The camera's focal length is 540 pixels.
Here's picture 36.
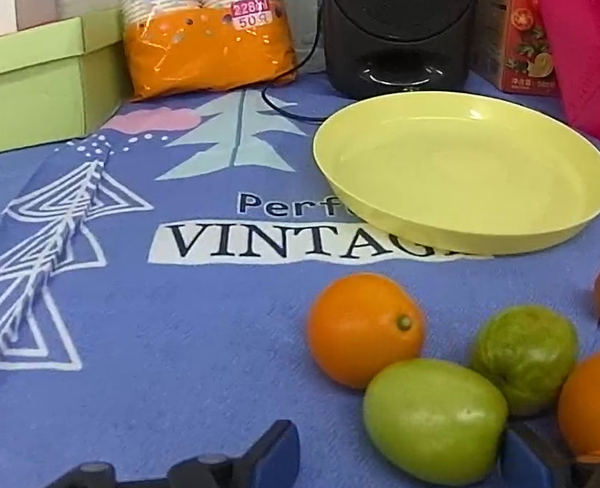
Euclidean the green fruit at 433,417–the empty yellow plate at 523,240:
6.1 inches
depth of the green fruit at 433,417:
5.8 inches
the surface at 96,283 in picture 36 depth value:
10.6 inches
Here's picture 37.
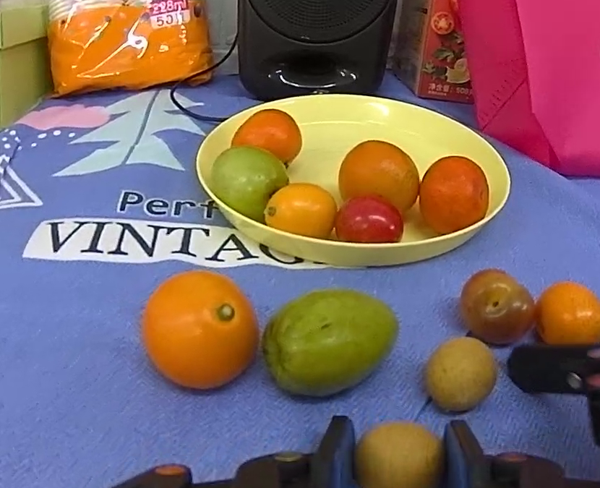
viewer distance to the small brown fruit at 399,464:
5.5 inches
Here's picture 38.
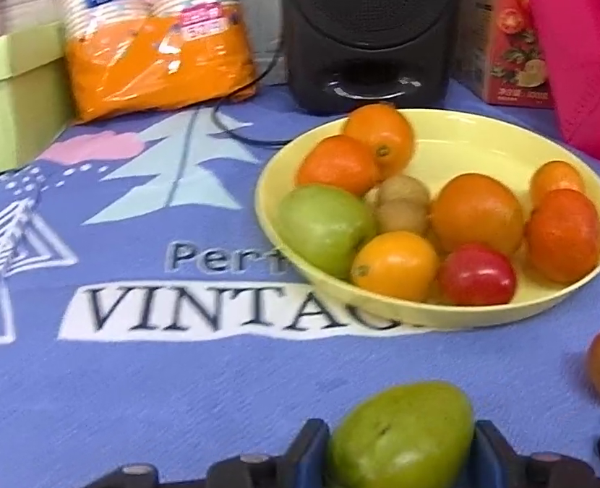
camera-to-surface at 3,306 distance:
9.4 inches
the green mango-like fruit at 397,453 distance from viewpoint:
4.6 inches
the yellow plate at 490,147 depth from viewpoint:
13.5 inches
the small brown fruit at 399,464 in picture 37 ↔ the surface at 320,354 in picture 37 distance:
1.9 inches
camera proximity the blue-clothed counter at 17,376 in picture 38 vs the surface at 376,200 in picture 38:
The blue-clothed counter at 17,376 in picture 38
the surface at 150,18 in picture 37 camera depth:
17.8 inches
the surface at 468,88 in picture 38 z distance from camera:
18.1 inches
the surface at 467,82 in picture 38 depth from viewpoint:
18.0 inches
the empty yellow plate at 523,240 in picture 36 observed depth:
10.6 inches
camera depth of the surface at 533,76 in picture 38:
16.3 inches
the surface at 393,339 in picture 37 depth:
7.5 inches
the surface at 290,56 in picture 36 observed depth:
20.0 inches
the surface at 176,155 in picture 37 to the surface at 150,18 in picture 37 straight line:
6.9 inches
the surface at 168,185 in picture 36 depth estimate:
14.0 inches
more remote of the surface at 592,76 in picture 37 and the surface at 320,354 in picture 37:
The surface at 592,76 in picture 37
